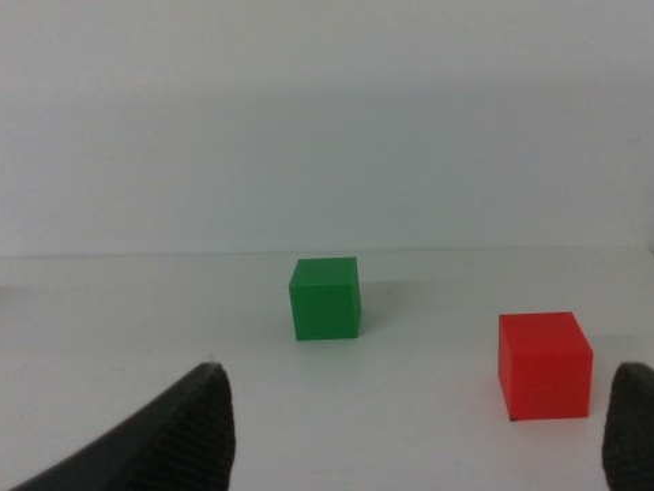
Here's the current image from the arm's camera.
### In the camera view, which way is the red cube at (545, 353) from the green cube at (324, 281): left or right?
right

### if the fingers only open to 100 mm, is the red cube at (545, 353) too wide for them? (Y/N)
N

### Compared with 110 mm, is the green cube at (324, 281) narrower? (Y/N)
Y

